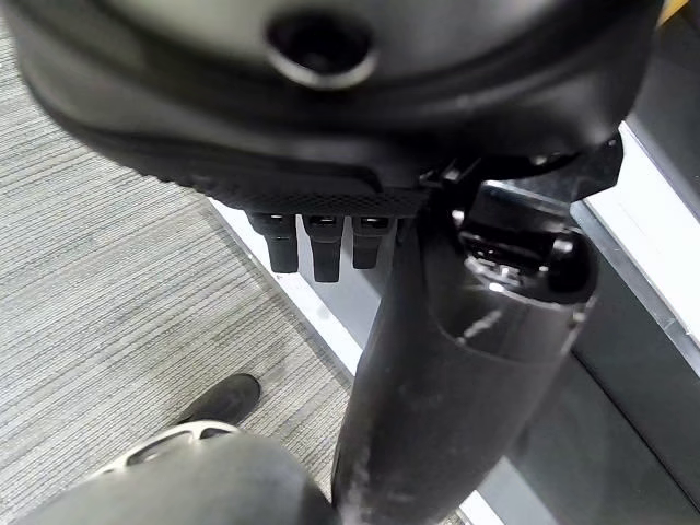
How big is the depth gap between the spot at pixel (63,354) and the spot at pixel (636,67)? 44.0 cm
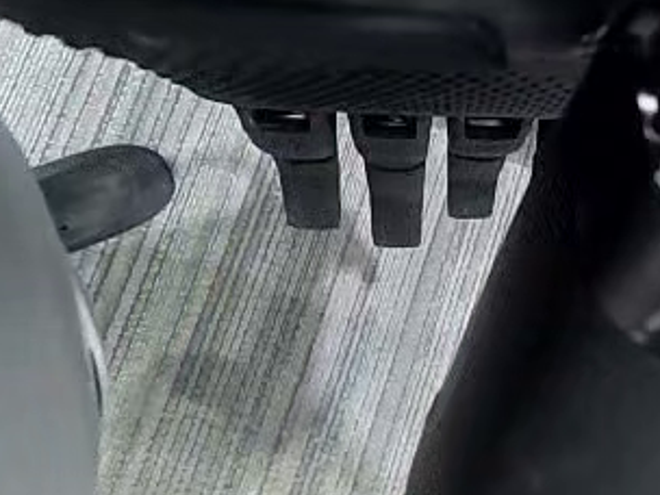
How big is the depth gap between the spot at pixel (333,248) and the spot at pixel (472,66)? 54.9 cm
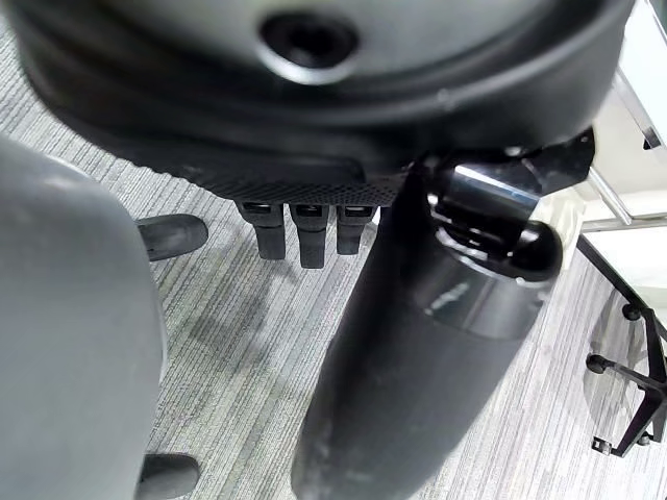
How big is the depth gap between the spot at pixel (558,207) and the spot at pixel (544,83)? 68.4 cm
